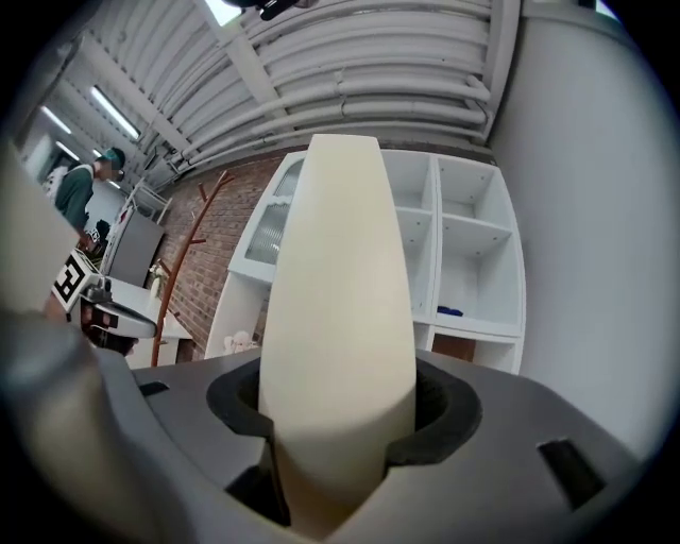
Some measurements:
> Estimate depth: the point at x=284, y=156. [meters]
around 1.280 m
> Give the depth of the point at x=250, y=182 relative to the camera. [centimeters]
around 126.6 cm
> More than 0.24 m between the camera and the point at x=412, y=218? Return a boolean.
true
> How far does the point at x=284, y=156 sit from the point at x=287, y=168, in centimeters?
around 88.3 cm
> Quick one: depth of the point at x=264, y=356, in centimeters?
around 6.1 cm
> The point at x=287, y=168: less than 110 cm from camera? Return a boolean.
true
